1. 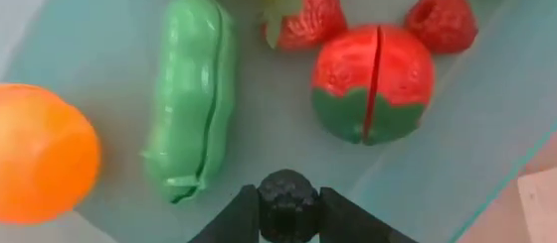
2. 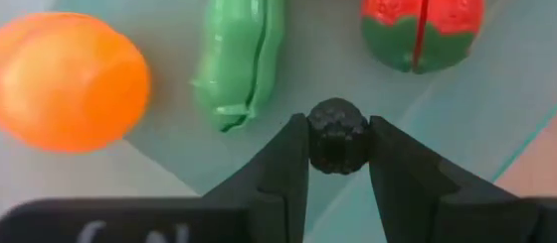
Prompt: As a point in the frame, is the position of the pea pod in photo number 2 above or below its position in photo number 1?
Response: above

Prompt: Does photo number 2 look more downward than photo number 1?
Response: yes

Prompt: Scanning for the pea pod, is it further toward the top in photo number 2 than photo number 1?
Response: yes

